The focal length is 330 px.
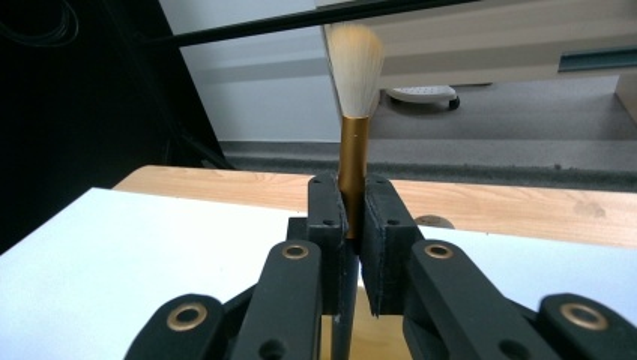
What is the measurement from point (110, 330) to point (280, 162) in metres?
1.349

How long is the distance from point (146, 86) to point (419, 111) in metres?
1.319

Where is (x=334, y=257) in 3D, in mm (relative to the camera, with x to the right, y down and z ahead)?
(4, 19, 79)

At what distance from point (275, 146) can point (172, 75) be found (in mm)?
588

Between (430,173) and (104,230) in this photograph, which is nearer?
(104,230)

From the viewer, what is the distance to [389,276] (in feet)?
0.265

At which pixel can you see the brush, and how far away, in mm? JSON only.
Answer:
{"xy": [353, 113], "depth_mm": 91}

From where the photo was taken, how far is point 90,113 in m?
1.293

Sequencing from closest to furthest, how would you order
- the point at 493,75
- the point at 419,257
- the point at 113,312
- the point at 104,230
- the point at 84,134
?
the point at 419,257 → the point at 113,312 → the point at 104,230 → the point at 493,75 → the point at 84,134

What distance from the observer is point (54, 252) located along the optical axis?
0.433 m

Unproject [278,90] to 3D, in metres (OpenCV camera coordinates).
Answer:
(-0.179, -0.407, 1.491)

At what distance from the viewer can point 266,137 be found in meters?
1.681

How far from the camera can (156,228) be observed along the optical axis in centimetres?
42.3

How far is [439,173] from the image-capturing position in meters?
1.312

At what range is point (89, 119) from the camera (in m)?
1.292

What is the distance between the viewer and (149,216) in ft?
1.478

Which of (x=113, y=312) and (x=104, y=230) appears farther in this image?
(x=104, y=230)

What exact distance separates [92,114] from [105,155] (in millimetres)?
171
